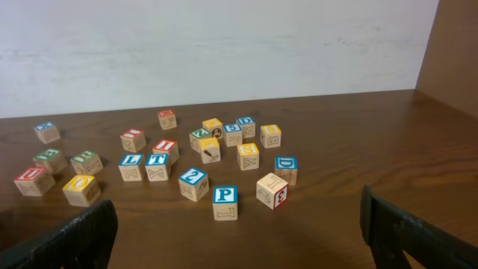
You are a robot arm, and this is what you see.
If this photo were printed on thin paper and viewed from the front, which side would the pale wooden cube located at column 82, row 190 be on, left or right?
left
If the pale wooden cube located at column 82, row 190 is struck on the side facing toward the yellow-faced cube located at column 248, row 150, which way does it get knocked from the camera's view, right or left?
left
